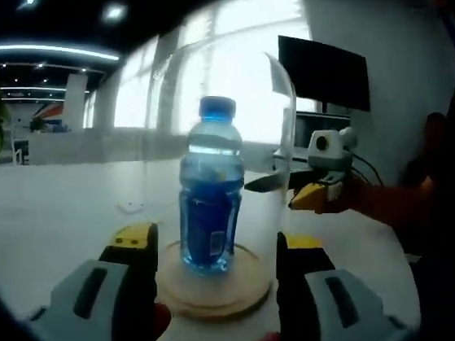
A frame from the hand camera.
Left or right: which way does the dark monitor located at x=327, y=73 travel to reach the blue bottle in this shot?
left
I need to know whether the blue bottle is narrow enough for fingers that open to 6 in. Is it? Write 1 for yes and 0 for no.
1
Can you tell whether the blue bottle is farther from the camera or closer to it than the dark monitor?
closer
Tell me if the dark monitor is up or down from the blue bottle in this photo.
up
